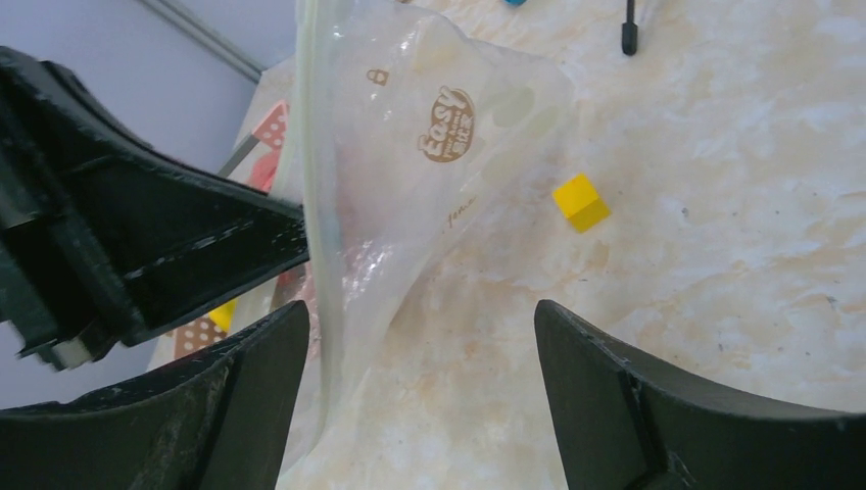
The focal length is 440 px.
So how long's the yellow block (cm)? The actual length of the yellow block is close to 3.5 cm.
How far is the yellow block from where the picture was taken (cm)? Seen from the camera, the yellow block lies at a depth of 28.8 cm.
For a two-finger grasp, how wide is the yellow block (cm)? In reality, the yellow block is 2.4 cm wide.
